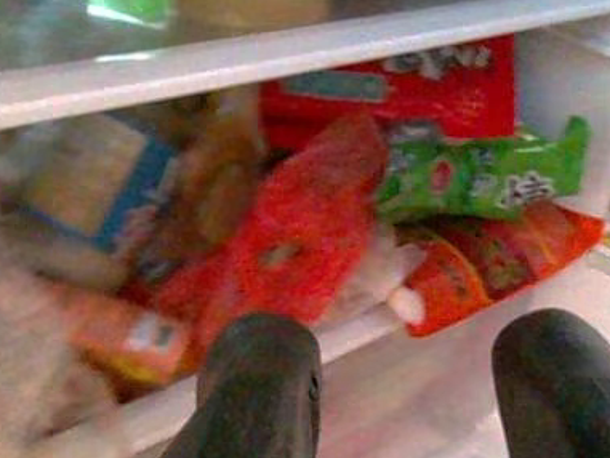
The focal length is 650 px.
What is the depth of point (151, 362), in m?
0.296
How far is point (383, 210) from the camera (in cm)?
37.0
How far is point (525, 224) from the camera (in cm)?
42.4
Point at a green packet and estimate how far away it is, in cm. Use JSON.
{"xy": [487, 170], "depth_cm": 39.8}
